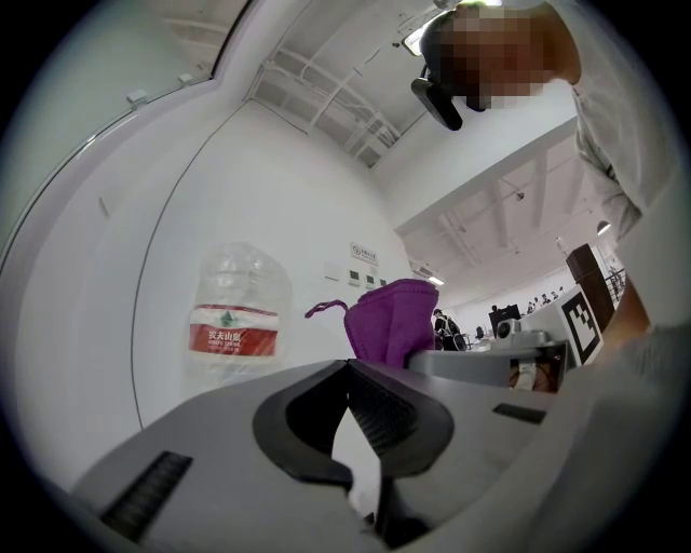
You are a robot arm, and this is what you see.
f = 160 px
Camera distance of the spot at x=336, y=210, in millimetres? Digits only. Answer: 1099
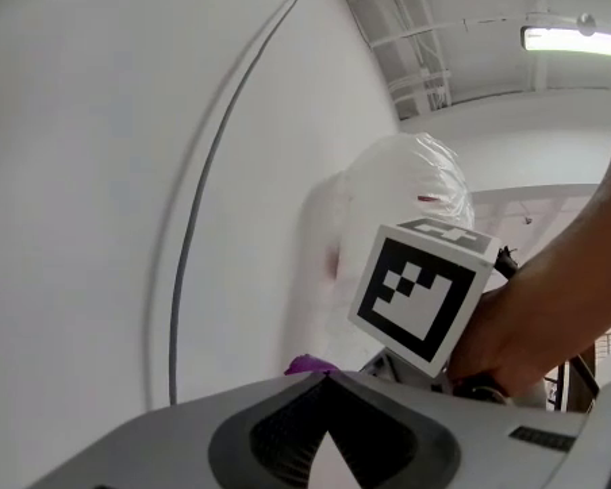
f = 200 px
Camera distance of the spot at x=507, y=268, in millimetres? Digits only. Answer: 97
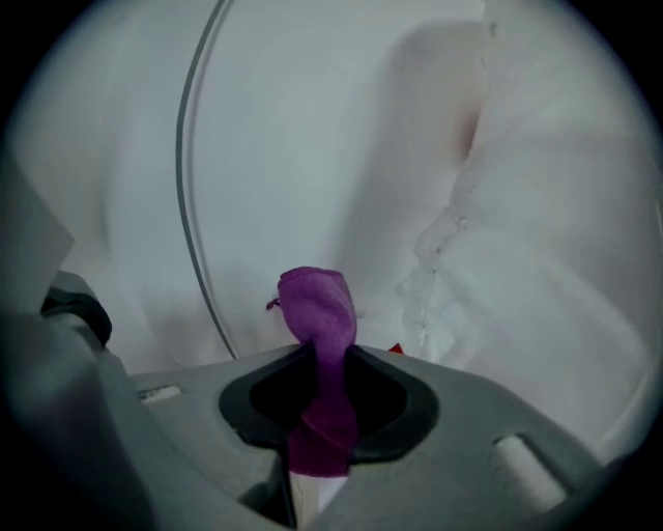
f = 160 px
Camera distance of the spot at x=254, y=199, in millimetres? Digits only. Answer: 140
